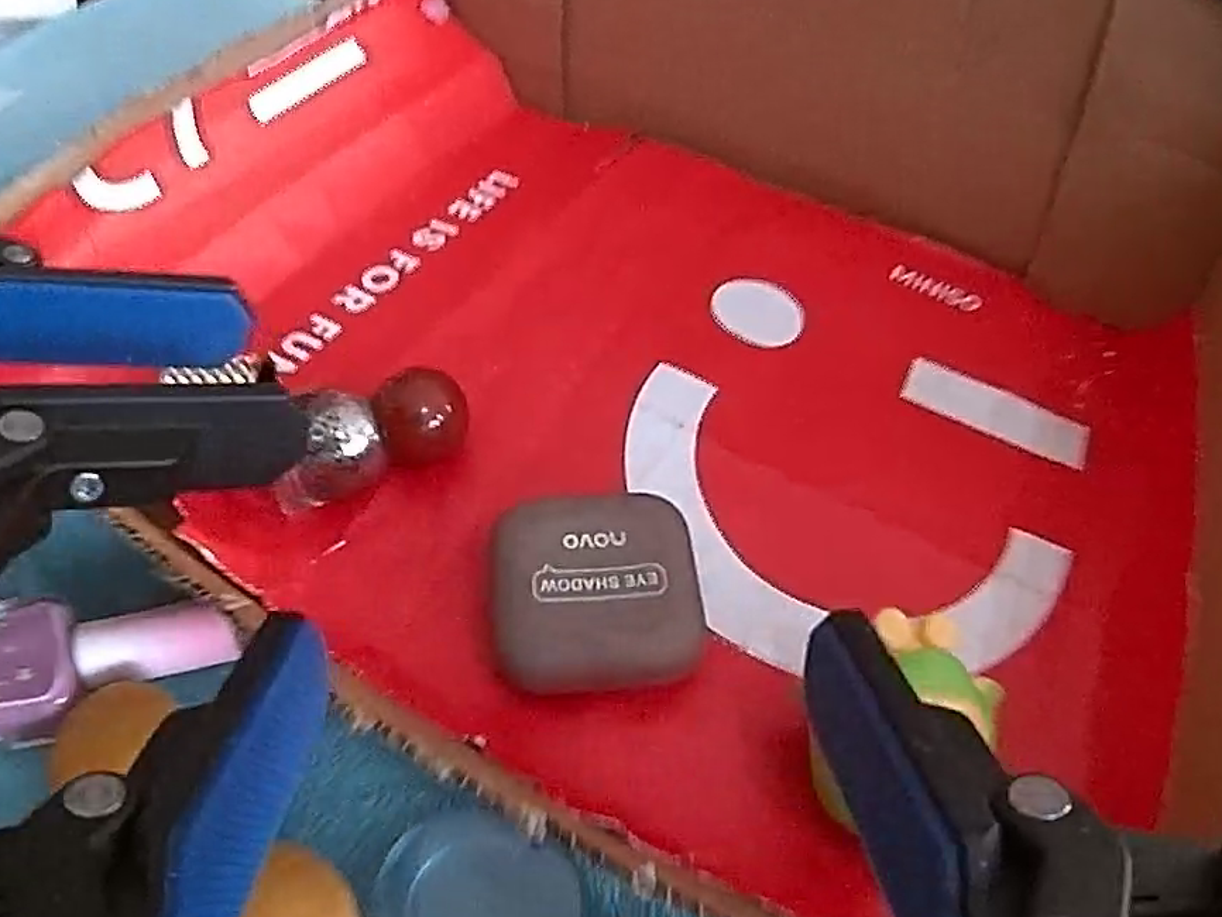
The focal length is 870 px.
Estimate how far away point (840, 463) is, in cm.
24.1
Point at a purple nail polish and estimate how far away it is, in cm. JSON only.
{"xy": [67, 649], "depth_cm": 17.7}
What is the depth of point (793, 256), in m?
0.306
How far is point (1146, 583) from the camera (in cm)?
19.2
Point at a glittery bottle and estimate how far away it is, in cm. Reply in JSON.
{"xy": [336, 440], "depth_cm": 21.1}
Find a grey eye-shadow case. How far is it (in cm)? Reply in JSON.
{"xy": [594, 596], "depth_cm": 18.9}
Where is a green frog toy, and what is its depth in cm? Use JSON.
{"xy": [948, 680], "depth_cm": 15.4}
